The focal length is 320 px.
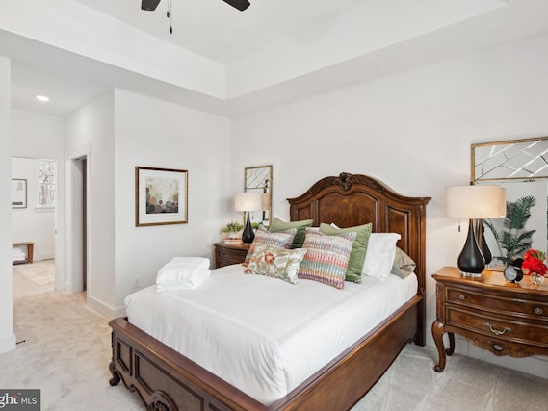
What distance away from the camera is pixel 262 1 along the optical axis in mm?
2740

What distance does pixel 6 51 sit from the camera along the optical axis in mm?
2823

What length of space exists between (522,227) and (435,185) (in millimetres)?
740

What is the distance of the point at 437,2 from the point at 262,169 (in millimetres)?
2669

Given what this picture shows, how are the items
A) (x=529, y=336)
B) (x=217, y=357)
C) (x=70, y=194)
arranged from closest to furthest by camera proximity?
(x=217, y=357) < (x=529, y=336) < (x=70, y=194)

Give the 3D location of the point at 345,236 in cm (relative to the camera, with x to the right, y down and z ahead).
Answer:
(61, 26, 273)

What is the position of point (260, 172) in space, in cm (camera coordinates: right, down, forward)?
(-18, -45, 443)

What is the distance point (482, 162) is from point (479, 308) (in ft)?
3.99

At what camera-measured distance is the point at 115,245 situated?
3.67 metres

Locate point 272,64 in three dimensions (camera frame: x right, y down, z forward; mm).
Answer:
(-19, -1515, 3461)

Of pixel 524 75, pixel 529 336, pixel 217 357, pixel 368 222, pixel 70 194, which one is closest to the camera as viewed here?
pixel 217 357

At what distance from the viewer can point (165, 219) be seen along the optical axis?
4096mm

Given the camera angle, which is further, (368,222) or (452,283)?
(368,222)

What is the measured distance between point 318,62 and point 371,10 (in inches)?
24.1

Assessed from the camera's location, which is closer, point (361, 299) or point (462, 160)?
point (361, 299)

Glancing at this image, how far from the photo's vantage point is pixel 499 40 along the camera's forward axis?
2551 millimetres

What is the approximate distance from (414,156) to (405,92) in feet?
2.08

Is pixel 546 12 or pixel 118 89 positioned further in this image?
pixel 118 89

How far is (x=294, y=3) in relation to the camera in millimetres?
2754

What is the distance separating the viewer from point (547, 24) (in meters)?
2.32

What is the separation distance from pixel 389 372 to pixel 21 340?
134 inches

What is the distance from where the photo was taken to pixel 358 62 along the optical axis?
2930 mm

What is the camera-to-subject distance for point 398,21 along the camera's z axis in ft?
8.43
